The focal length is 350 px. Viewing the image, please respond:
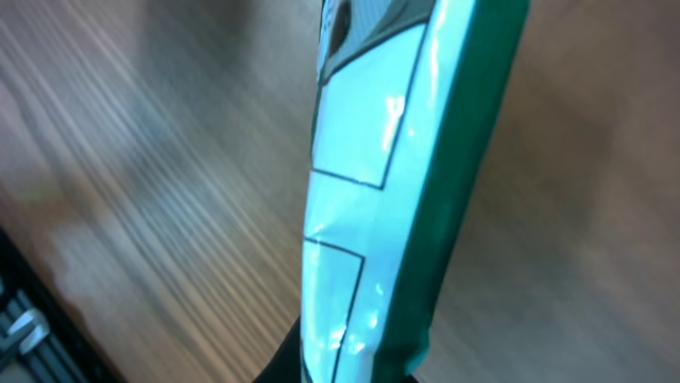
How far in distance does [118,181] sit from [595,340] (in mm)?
358

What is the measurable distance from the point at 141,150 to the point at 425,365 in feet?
0.88

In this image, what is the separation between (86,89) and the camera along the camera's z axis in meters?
0.28

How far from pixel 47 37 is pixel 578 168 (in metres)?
0.41

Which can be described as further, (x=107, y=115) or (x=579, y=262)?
(x=107, y=115)

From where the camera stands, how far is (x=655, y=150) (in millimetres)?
186

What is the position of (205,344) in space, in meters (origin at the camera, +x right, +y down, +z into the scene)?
(-0.106, 0.124, 0.277)

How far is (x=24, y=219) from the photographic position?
1.039ft

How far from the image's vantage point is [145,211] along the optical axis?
0.28 metres

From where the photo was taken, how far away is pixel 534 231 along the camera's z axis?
8.09 inches

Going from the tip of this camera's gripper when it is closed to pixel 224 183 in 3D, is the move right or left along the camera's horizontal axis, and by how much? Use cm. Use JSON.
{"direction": "left", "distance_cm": 8.3}

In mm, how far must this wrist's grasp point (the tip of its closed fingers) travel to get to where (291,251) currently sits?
157

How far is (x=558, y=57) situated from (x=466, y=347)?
0.604ft

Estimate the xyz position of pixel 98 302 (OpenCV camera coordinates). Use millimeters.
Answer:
(-212, 99, 303)

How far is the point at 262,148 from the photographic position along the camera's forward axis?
0.807ft

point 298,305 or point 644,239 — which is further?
point 298,305

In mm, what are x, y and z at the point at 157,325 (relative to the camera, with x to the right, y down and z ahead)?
(-151, 113, 288)

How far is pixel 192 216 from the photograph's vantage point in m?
0.27

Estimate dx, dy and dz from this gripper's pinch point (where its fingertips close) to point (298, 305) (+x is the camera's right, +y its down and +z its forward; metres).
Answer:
(-0.028, 0.049, 0.157)

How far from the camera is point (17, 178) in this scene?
314 millimetres

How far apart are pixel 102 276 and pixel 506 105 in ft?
1.12

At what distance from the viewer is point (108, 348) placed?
1.000 feet

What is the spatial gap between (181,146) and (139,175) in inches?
1.86

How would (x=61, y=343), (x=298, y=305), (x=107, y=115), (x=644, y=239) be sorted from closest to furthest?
1. (x=644, y=239)
2. (x=298, y=305)
3. (x=107, y=115)
4. (x=61, y=343)

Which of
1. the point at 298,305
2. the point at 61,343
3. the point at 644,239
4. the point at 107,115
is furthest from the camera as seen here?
the point at 61,343

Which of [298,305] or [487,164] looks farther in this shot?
[298,305]

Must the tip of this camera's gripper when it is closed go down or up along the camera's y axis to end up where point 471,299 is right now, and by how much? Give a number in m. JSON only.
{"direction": "down", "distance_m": 0.035}
